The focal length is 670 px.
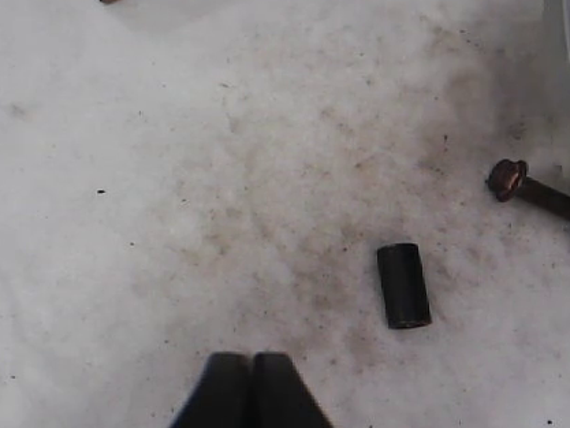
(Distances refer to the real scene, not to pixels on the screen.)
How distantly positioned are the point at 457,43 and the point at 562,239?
106 millimetres

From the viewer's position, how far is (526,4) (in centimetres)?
35.2

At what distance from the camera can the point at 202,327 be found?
11.03 inches

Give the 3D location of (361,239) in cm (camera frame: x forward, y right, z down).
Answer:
(30.2, 3.4, 1.2)

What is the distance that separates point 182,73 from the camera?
31.4 centimetres

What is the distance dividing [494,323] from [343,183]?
8.8cm

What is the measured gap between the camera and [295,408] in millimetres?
94

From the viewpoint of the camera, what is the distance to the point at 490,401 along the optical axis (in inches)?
11.35

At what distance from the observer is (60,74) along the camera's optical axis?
1.002ft

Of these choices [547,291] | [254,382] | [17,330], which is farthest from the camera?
[547,291]

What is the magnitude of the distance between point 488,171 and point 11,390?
0.228 metres

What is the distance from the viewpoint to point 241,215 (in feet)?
0.976

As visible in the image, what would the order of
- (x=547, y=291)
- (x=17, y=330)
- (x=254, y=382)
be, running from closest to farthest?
1. (x=254, y=382)
2. (x=17, y=330)
3. (x=547, y=291)

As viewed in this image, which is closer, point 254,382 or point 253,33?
point 254,382

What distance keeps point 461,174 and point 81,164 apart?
17.3 centimetres

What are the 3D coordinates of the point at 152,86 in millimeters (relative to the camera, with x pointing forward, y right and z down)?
(310, -62, -59)

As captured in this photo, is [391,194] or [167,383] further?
[391,194]

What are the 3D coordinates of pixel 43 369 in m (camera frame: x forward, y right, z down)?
(0.265, -0.097, 0.063)

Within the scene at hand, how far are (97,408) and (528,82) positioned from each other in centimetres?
24.9

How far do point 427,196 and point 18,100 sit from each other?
190mm

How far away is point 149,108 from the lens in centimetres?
30.6

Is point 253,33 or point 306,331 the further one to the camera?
point 253,33

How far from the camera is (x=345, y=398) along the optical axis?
0.919ft
